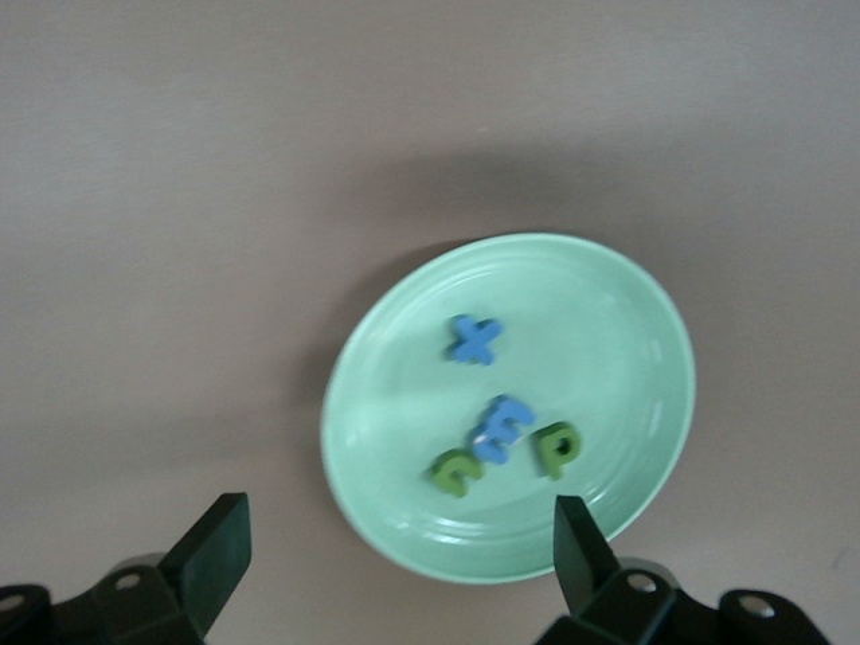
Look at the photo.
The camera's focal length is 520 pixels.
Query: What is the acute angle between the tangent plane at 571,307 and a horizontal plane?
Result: Roughly 7 deg.
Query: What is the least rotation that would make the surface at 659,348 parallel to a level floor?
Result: Roughly 56 deg.
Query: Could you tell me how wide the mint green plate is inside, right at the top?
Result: Roughly 19.2 centimeters.
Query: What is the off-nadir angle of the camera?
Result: Roughly 19 deg.
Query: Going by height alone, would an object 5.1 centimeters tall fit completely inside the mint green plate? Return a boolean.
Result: False
